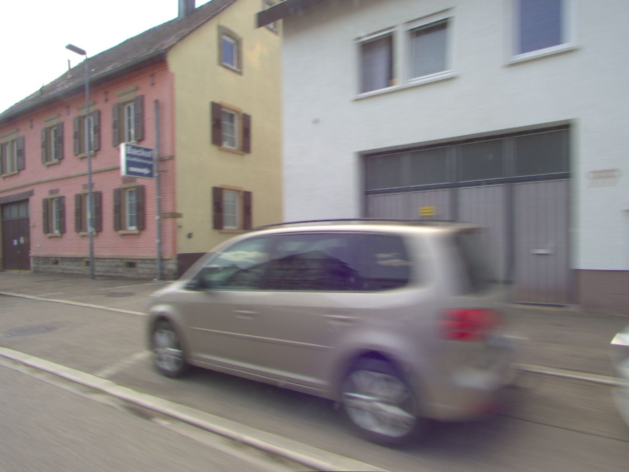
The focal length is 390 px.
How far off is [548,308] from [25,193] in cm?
2288

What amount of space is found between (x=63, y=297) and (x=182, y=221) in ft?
13.7

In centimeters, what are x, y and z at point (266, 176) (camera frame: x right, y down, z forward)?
(-209, -251, 1719)

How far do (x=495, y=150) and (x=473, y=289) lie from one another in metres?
6.14

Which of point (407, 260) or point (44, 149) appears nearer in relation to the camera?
point (407, 260)

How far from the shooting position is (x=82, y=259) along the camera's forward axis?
16.8 meters

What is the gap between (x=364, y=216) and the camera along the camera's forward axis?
31.0 ft

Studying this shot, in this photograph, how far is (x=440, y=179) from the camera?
8353 millimetres

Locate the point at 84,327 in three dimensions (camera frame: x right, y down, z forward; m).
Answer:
(-4.12, 1.58, 7.19)

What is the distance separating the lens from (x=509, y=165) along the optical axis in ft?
24.7

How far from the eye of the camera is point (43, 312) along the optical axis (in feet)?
29.0

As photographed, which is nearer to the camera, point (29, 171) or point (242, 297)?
point (242, 297)

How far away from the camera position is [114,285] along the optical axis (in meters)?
13.1

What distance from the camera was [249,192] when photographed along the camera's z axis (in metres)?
16.3

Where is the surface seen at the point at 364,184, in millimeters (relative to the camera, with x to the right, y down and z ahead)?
(1247, -1213, 9436)

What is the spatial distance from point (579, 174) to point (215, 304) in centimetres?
652

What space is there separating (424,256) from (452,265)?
20 cm

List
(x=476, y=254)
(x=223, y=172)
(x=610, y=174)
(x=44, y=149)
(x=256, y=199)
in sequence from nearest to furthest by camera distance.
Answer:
1. (x=476, y=254)
2. (x=610, y=174)
3. (x=223, y=172)
4. (x=256, y=199)
5. (x=44, y=149)

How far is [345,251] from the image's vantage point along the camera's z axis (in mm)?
4550

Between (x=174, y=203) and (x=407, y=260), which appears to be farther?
(x=174, y=203)

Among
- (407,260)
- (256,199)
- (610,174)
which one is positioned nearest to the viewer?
(407,260)

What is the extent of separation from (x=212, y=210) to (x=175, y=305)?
35.9 feet

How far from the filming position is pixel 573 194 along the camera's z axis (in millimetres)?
6896
